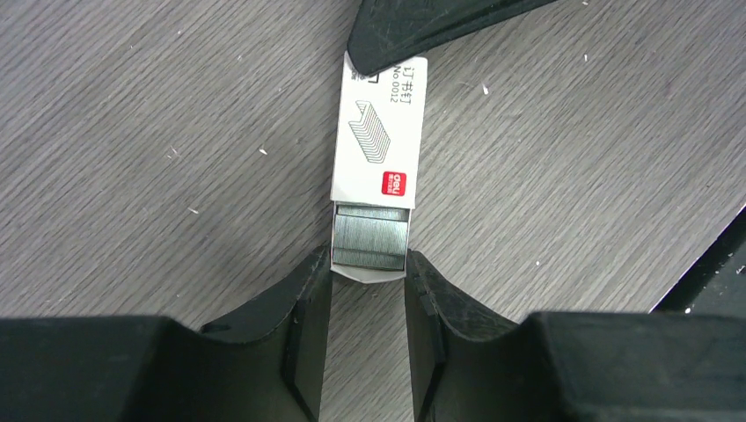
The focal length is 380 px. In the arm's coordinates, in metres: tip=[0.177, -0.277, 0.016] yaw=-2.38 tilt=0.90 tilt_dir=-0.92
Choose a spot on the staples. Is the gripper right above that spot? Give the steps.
Staples: pixel (370, 239)
Spot straight below the gripper: (364, 258)
Error right in the picture: about 0.001 m
Error up in the picture: about 0.008 m
Picture right, in the arm's axes = (cos(yaw), sin(yaw)) = (cos(-2.38), sin(-2.38)) = (-0.724, -0.690)
Picture up, in the arm's axes = (-sin(yaw), cos(yaw)) = (0.690, -0.724)
Move = error right * picture right + error up * picture up = 0.001 * (-0.724, -0.690) + 0.008 * (0.690, -0.724) = (0.005, -0.006) m
New position = tip + move = (0.177, -0.277) + (0.005, -0.006) = (0.182, -0.283) m
Length of the move = sqrt(0.005^2 + (-0.006)^2) = 0.008 m
Lined up (within 0.02 m)? 0.008 < 0.02, so yes
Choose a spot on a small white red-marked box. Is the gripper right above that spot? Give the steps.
Small white red-marked box: pixel (379, 132)
Spot straight below the gripper: (364, 258)
Error right in the picture: about 0.004 m
Error up in the picture: about 0.046 m
Picture right, in the arm's axes = (cos(yaw), sin(yaw)) = (cos(-2.38), sin(-2.38)) = (-0.724, -0.690)
Picture up, in the arm's axes = (-sin(yaw), cos(yaw)) = (0.690, -0.724)
Move = error right * picture right + error up * picture up = 0.004 * (-0.724, -0.690) + 0.046 * (0.690, -0.724) = (0.029, -0.036) m
New position = tip + move = (0.177, -0.277) + (0.029, -0.036) = (0.206, -0.313) m
Length of the move = sqrt(0.029^2 + (-0.036)^2) = 0.046 m
Lined up (within 0.02 m)? 0.046 >= 0.02, so no
